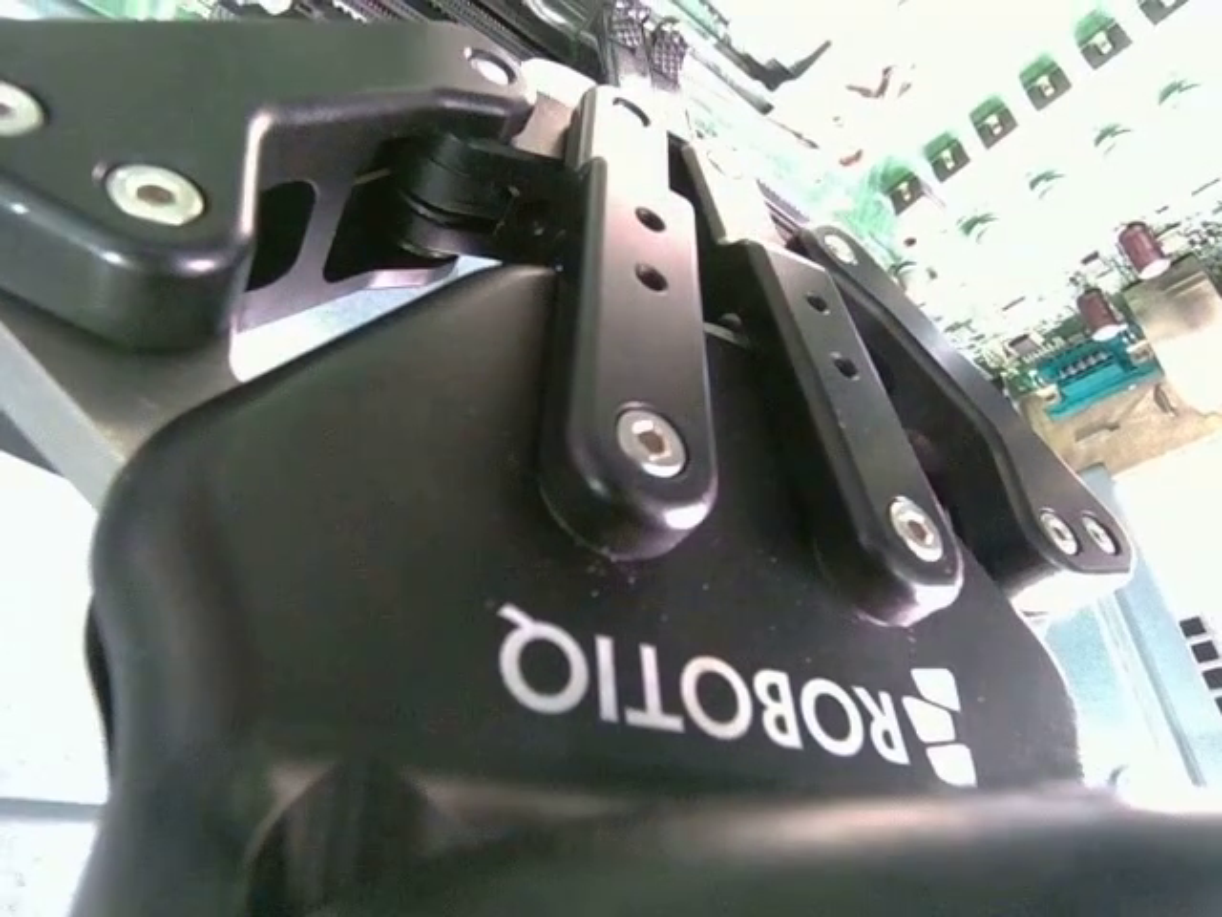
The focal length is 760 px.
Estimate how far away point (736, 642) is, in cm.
7.3
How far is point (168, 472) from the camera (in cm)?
6.0
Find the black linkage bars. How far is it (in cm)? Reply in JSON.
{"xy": [631, 287], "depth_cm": 9.1}
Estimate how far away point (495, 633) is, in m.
0.062
